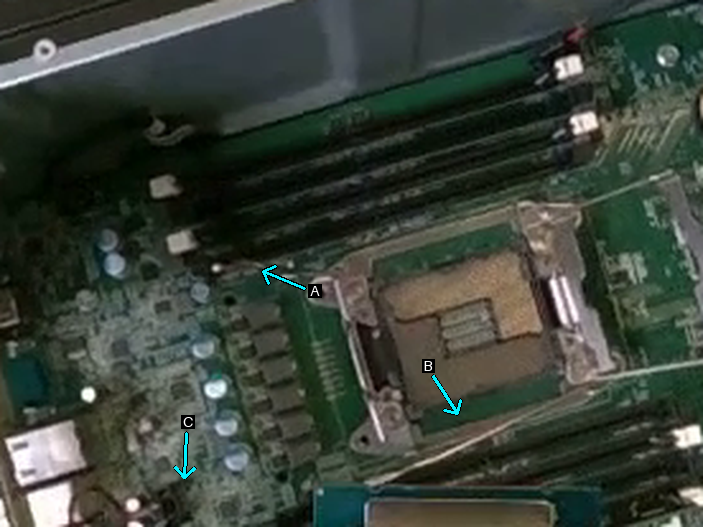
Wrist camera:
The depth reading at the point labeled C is 37 centimeters.
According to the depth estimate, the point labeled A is 37 centimeters from the camera.
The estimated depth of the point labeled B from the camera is 36 centimeters.
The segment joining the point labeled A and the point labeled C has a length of 8 centimeters.
